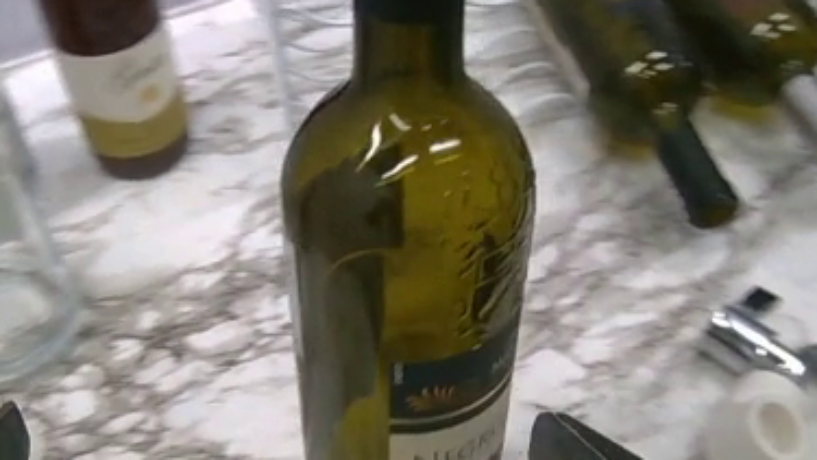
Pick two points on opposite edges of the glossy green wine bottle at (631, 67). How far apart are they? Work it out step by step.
Actual span ≈ 6.8 cm
Endpoints: (584, 97), (680, 37)
Apparent span = sqrt((680 - 584)^2 + (97 - 37)^2) = 113 px
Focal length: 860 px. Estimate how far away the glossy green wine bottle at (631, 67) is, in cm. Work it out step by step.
Depth = focal length * actual span / apparent span = 860 * 6.8 / 113 = 51.8 cm
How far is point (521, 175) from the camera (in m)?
0.231
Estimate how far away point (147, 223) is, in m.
0.572
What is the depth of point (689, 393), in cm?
46.1
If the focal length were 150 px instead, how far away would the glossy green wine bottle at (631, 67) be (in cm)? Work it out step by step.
Depth = focal length * actual span / apparent span = 150 * 6.8 / 113 = 9.0 cm
